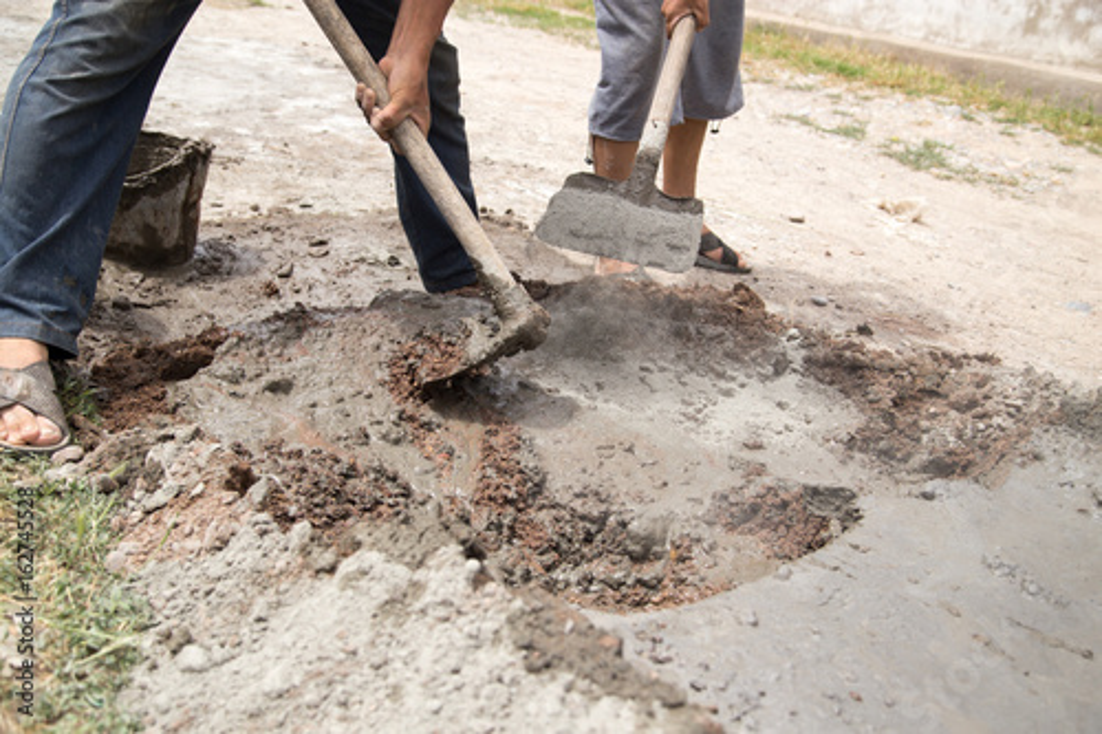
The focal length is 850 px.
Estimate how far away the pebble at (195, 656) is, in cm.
155.2
